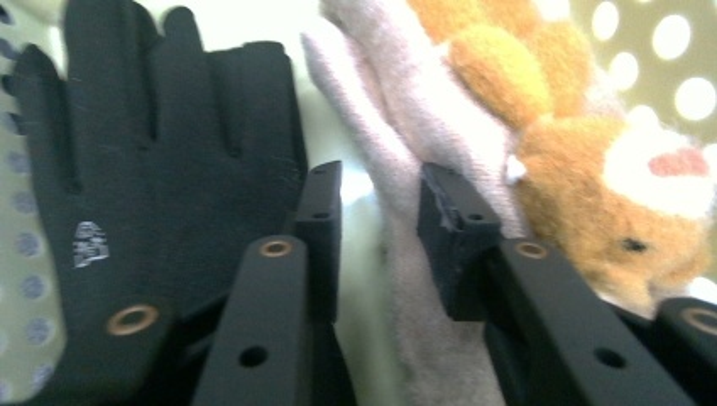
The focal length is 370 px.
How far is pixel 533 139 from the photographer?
7.9 cm

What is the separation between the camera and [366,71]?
0.10 m

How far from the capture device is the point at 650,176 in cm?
6.8

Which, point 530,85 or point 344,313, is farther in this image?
point 344,313

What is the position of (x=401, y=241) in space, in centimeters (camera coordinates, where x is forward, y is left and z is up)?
(9.6, -1.1, -1.0)

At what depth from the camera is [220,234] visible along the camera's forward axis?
0.11 meters

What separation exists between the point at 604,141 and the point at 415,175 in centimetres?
4.0

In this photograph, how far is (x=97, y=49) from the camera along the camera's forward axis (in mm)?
123

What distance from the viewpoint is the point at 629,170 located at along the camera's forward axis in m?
0.07

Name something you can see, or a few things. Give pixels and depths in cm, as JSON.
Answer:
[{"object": "pale pink cloth", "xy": [406, 170], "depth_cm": 9.1}, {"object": "black glove", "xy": [161, 161], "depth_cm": 11.1}, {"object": "orange plush toy", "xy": [591, 170], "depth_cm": 7.0}]

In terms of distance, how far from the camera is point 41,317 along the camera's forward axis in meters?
0.12

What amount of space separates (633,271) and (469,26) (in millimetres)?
67

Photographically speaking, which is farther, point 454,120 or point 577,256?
point 454,120

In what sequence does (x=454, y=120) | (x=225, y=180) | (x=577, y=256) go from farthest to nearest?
(x=225, y=180) > (x=454, y=120) > (x=577, y=256)

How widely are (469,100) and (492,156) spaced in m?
0.02

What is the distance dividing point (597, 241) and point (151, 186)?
116 mm

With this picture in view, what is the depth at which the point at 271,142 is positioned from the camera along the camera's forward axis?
11.3 centimetres

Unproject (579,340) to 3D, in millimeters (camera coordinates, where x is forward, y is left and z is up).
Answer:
(48, -29, -18)
